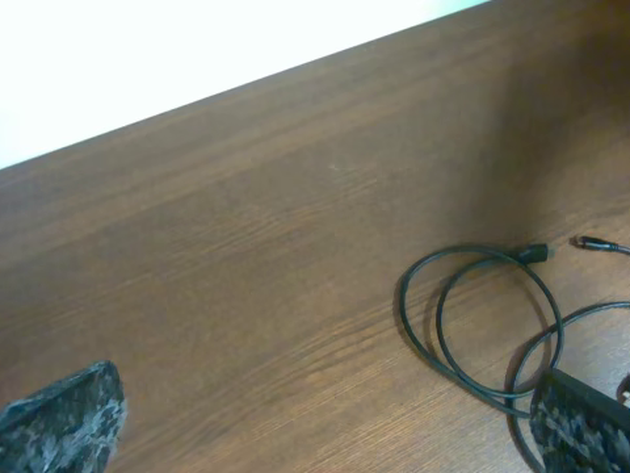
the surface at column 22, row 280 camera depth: 48.4 centimetres.
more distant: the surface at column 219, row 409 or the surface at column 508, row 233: The surface at column 508, row 233.
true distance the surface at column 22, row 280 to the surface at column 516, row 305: 54.2 centimetres.
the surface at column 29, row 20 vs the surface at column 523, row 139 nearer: The surface at column 29, row 20.
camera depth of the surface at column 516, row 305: 44.7 centimetres.
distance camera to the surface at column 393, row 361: 42.4 centimetres.
